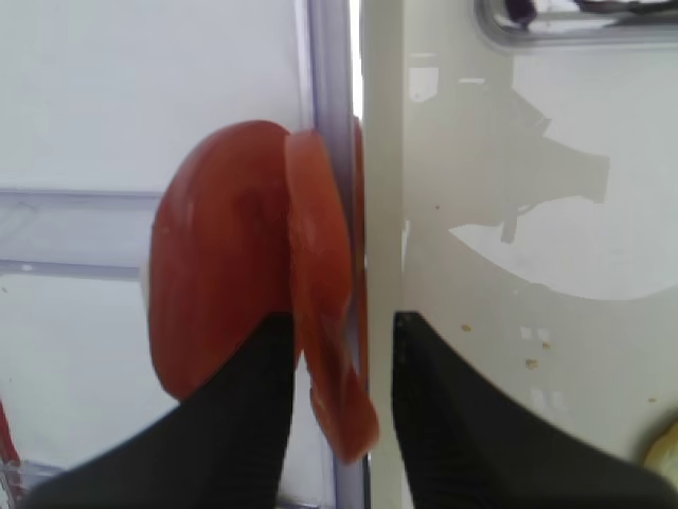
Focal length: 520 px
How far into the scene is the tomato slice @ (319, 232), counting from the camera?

The tomato slice @ (319, 232) appears at a camera distance of 109 millimetres.

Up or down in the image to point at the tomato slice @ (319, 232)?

From the wrist cam's viewpoint, getting the tool on the tomato slice @ (319, 232) means going up.

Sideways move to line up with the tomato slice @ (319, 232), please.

Taken left-right from the claw, the tomato slice @ (319, 232) is located 5 millimetres to the left.

